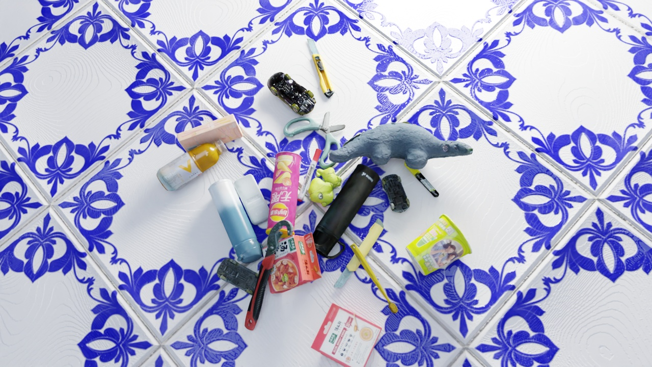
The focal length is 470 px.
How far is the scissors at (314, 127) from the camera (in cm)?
126.0
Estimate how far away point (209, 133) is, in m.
1.24
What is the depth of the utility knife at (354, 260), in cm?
114.2
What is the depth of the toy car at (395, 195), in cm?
118.3
